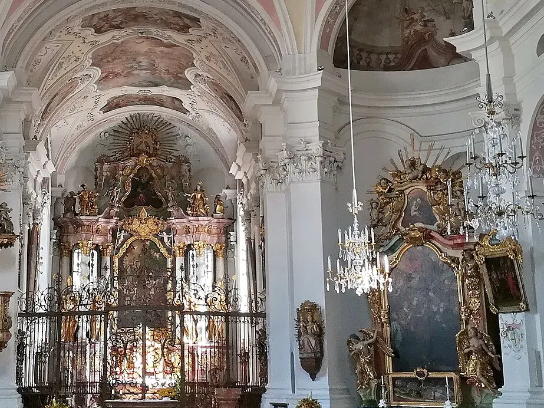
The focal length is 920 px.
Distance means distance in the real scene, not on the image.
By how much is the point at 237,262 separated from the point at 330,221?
457 inches

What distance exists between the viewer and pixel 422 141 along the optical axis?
51.2 ft

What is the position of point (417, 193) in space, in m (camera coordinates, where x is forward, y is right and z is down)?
(14.78, 2.26, -0.18)

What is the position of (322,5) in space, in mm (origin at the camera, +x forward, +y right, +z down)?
(14887, 806, -3214)

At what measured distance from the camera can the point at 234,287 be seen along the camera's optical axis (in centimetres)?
2588

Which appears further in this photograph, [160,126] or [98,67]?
[160,126]

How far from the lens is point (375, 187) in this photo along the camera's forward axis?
48.0 feet

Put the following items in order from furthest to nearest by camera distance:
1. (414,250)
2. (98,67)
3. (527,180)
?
(98,67), (414,250), (527,180)

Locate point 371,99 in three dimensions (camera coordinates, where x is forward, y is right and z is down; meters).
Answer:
(15.66, 1.65, -1.76)

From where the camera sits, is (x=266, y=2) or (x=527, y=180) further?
(x=266, y=2)

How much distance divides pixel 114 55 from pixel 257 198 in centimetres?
463

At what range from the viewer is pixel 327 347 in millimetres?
14363

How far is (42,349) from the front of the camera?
19291 millimetres

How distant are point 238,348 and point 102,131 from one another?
8.46 m

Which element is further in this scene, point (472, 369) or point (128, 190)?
point (128, 190)

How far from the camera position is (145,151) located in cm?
2631

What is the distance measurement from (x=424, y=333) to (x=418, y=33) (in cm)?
516

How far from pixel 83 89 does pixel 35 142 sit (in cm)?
506

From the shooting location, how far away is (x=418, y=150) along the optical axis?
15560 mm

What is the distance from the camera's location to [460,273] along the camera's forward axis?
13.4 m

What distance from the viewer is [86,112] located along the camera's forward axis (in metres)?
24.2

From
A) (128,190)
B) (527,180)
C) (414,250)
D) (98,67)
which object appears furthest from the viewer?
(128,190)

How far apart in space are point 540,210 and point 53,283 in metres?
16.3
